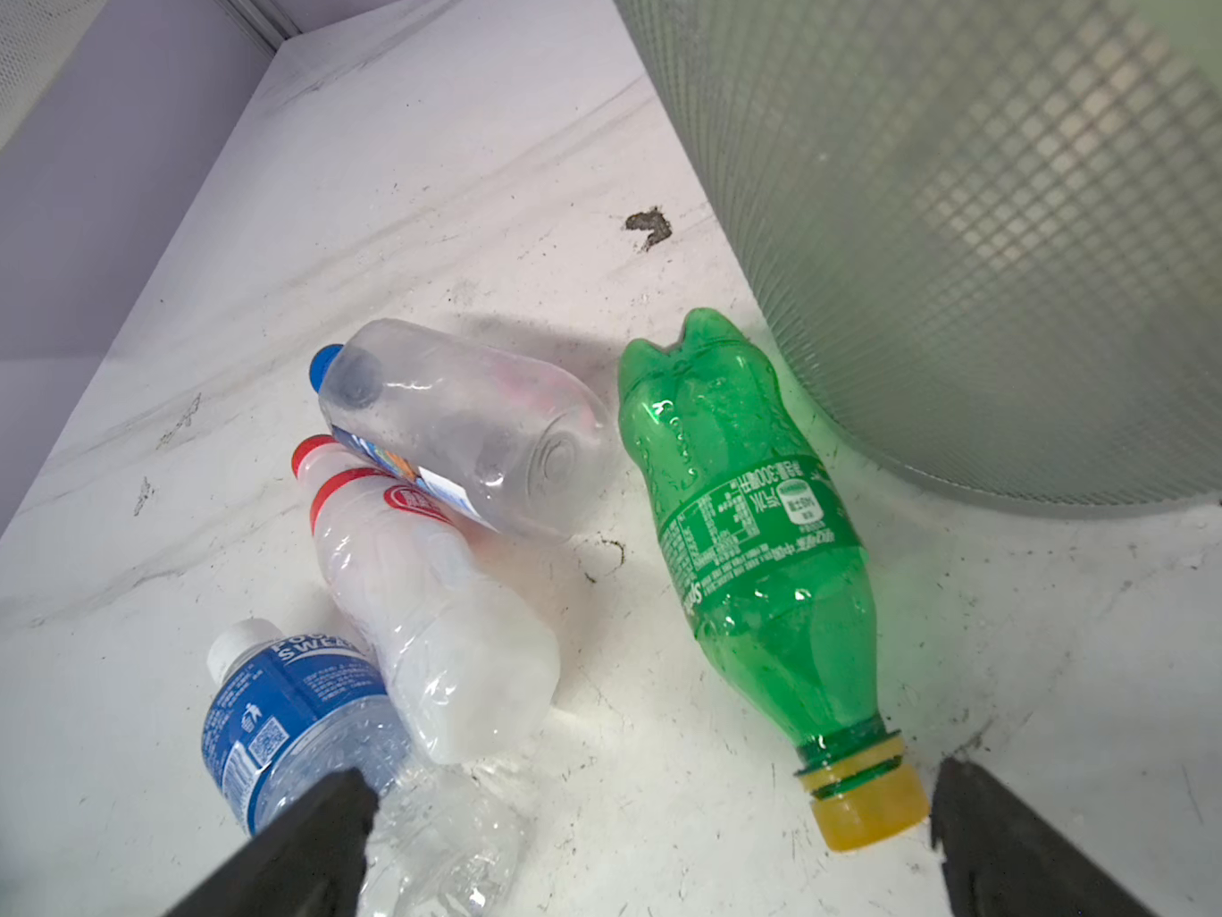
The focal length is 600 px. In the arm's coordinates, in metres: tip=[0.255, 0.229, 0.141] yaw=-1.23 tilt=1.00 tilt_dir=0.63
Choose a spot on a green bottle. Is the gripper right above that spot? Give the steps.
Green bottle: at (758, 540)
Going straight down, the gripper lands at: (802, 797)
Gap right in the picture ≈ 0.007 m (measured in the arm's xy plane; from this camera angle, the point appears left of the landing spot)
Gap up in the picture ≈ 0.061 m
Picture right, in the arm's axes = (cos(yaw), sin(yaw)) = (cos(-1.23), sin(-1.23)) = (0.334, -0.942)
Picture up, in the arm's axes = (-sin(yaw), cos(yaw)) = (0.942, 0.334)
Move = gap right × picture right + gap up × picture up = 0.007 × (0.334, -0.942) + 0.061 × (0.942, 0.334) = (0.060, 0.014) m
New position = tip + move = (0.255, 0.229) + (0.060, 0.014) = (0.315, 0.243) m
Length of the move = √(0.060² + 0.014²) = 0.062 m
Lined up (within 0.02 m)? 0.062 ≥ 0.02, so no
